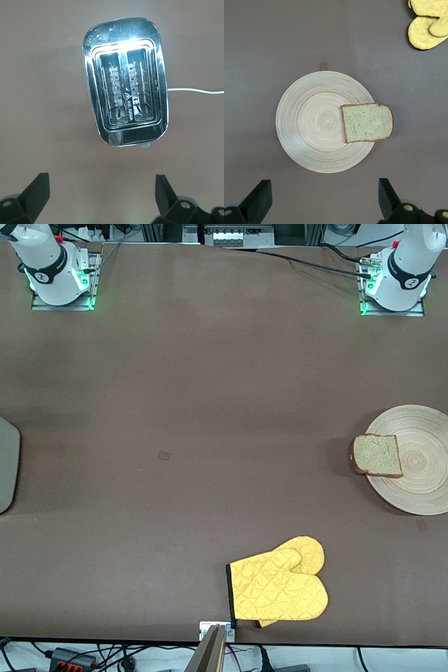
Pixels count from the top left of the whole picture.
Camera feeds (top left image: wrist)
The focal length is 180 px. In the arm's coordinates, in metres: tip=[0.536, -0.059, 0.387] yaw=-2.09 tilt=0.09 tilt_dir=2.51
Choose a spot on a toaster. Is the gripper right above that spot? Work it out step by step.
Toaster: at (126, 81)
Where the gripper would land: (110, 120)
Offset right in the image ~ 0.032 m
Offset up in the image ~ 0.078 m
Image right, in the arm's axes = (cos(yaw), sin(yaw)) = (cos(-2.09), sin(-2.09)) = (-0.496, -0.868)
Image up, in the arm's axes = (-sin(yaw), cos(yaw)) = (0.868, -0.496)
Move = offset right * image right + offset up * image up = 0.032 * (-0.496, -0.868) + 0.078 * (0.868, -0.496) = (0.052, -0.066) m
New position = tip + move = (0.536, -0.059) + (0.052, -0.066) = (0.588, -0.125) m
Distance to move = sqrt(0.052**2 + (-0.066)**2) = 0.084 m
Lined up (within 0.02 m)? 0.084 >= 0.02, so no
